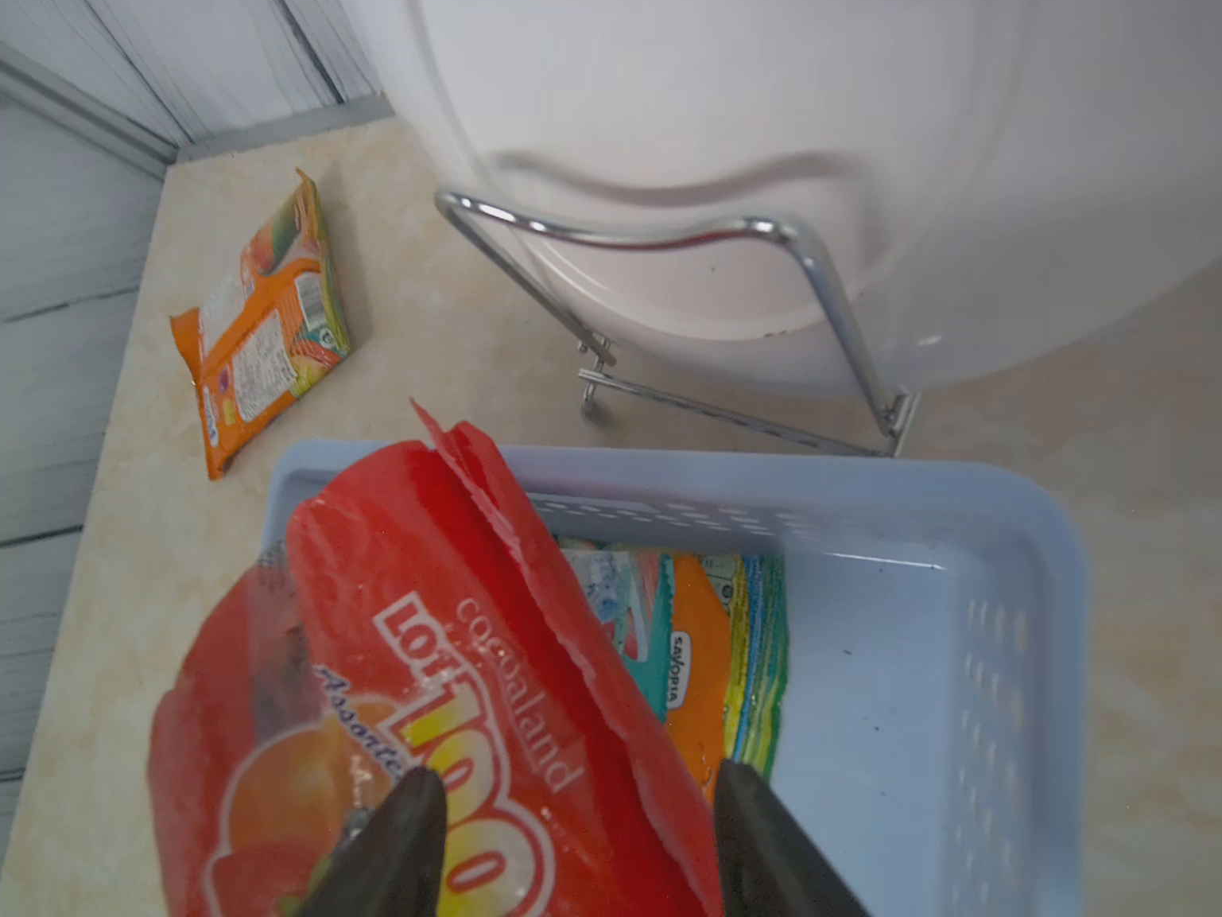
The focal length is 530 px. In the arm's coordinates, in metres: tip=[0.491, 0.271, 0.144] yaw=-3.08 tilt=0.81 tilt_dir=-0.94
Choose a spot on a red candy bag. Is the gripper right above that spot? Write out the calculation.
Red candy bag: pixel (467, 663)
Where the gripper would land: (616, 756)
Offset right in the picture ≈ -0.031 m
Offset up in the picture ≈ 0.016 m
Picture right, in the arm's axes = (cos(yaw), sin(yaw)) = (cos(-3.08), sin(-3.08)) = (-0.998, -0.062)
Picture up, in the arm's axes = (-sin(yaw), cos(yaw)) = (0.062, -0.998)
Move = offset right × picture right + offset up × picture up = -0.031 × (-0.998, -0.062) + 0.016 × (0.062, -0.998) = (0.032, -0.014) m
Goal = tip + move = (0.491, 0.271) + (0.032, -0.014) = (0.523, 0.257) m
Distance to move = √(0.032² + (-0.014)²) = 0.035 m
Lined up (within 0.02 m)? 0.035 ≥ 0.02, so no
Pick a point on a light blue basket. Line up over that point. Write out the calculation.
Light blue basket: pixel (928, 775)
Where the gripper would land: (616, 756)
Offset right in the picture ≈ 0.056 m
Offset up in the picture ≈ -0.021 m
Picture right, in the arm's axes = (cos(yaw), sin(yaw)) = (cos(-3.08), sin(-3.08)) = (-0.998, -0.062)
Picture up, in the arm's axes = (-sin(yaw), cos(yaw)) = (0.062, -0.998)
Move = offset right × picture right + offset up × picture up = 0.056 × (-0.998, -0.062) + (-0.021) × (0.062, -0.998) = (-0.057, 0.017) m
Goal = tip + move = (0.491, 0.271) + (-0.057, 0.017) = (0.434, 0.288) m
Distance to move = √((-0.057)² + 0.017²) = 0.059 m
Lined up to begin with (within 0.02 m)? 0.059 ≥ 0.02, so no
